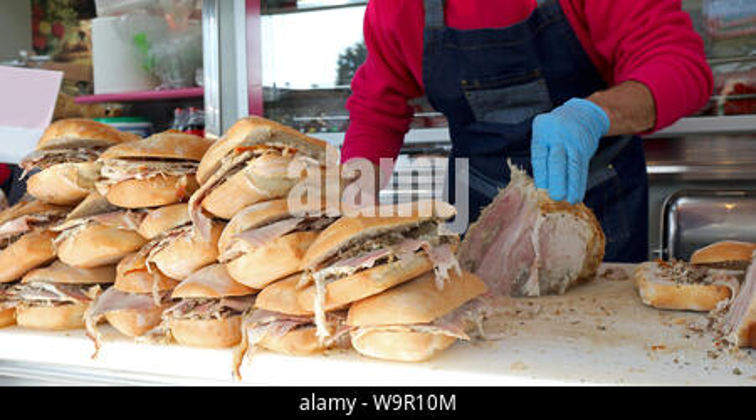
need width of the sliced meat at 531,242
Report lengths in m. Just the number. 0.181
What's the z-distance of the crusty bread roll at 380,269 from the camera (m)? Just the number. 0.909
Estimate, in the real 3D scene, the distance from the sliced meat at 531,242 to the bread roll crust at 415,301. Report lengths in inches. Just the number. 14.6
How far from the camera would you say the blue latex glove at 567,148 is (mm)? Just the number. 1148
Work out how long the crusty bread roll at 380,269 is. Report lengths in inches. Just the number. 6.7
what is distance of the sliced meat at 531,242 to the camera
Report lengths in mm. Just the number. 1237
